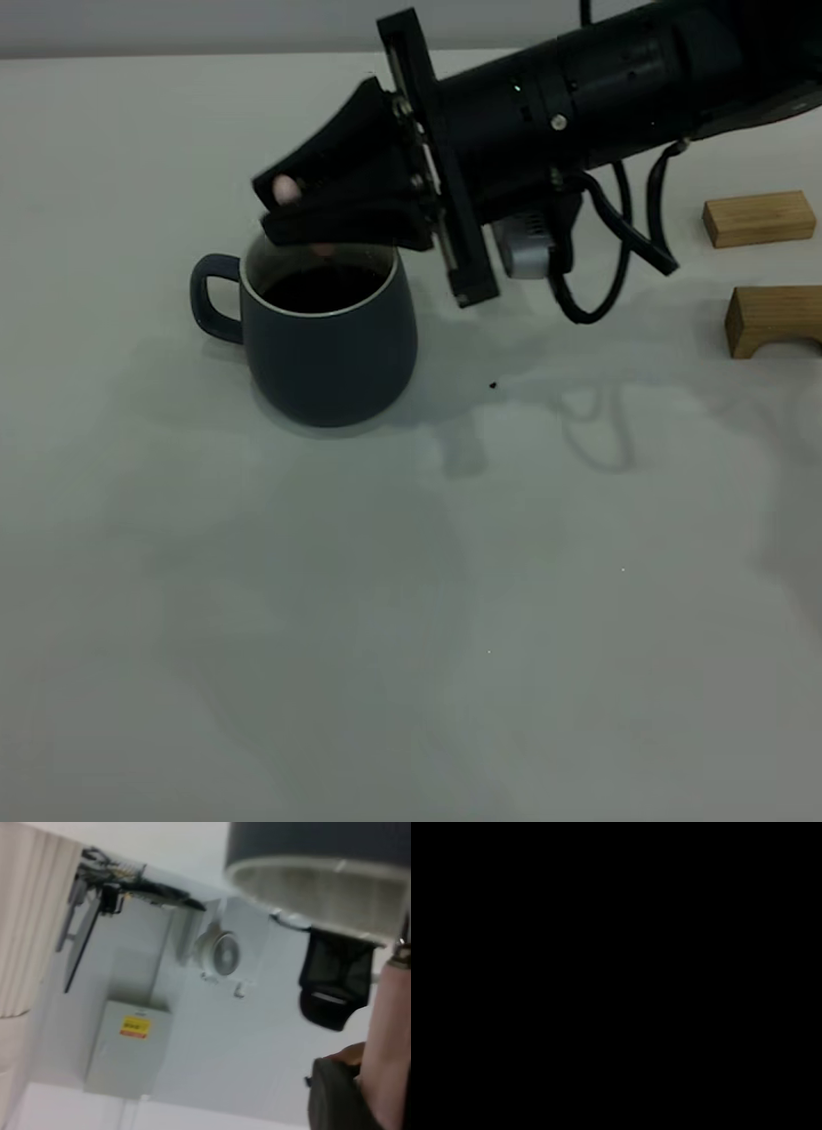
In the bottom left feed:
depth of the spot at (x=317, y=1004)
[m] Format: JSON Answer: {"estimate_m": 2.50}
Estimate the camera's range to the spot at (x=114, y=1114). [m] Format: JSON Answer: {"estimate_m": 3.05}
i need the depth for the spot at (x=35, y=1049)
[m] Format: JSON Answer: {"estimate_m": 2.89}
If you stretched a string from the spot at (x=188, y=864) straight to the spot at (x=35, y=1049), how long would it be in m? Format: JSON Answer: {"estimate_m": 2.70}
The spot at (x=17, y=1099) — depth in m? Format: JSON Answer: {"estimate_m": 2.84}
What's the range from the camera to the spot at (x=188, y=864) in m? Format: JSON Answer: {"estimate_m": 0.56}
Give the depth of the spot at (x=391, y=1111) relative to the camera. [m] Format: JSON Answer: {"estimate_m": 0.12}
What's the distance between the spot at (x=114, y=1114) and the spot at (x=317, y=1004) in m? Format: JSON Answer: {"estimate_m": 1.73}
